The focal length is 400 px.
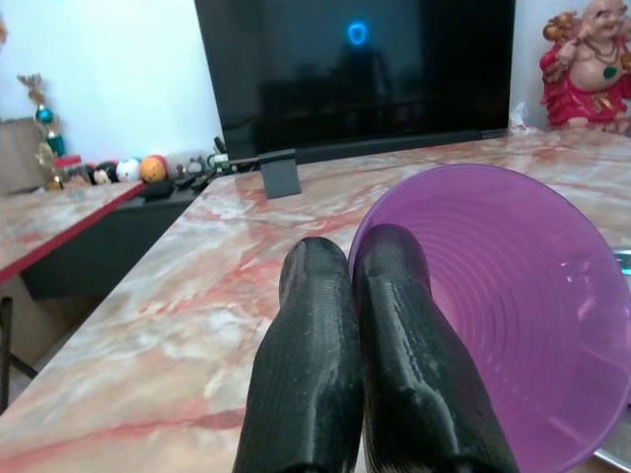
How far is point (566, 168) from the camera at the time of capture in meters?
0.659

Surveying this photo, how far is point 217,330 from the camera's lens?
374mm

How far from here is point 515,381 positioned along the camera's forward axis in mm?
124

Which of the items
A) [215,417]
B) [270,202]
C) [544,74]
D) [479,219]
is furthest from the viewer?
[544,74]

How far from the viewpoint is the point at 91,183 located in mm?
1671

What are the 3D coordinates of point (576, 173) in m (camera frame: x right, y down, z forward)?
(0.410, -0.097, 0.625)

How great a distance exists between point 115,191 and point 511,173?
41.02 inches

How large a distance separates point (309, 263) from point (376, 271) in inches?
0.58

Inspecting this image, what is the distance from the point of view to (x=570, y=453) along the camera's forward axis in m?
0.093

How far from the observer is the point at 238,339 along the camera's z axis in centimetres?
35.6

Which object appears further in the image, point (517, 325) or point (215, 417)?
point (215, 417)

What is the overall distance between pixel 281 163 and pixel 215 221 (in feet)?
0.543

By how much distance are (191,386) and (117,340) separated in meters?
0.123

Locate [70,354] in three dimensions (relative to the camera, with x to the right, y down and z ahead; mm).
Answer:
(-235, 114, 376)

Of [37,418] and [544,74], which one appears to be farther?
[544,74]

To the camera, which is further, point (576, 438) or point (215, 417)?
point (215, 417)

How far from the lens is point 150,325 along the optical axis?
0.400 m

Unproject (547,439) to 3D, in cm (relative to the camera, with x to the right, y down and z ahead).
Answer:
(5.9, 5.2, 10.0)

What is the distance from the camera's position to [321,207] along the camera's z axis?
65.3 centimetres

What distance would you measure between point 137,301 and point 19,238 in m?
0.476

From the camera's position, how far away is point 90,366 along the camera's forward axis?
13.97 inches

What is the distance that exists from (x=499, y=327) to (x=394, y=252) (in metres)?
0.072

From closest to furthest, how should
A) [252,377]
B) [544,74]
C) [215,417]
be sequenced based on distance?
[252,377], [215,417], [544,74]
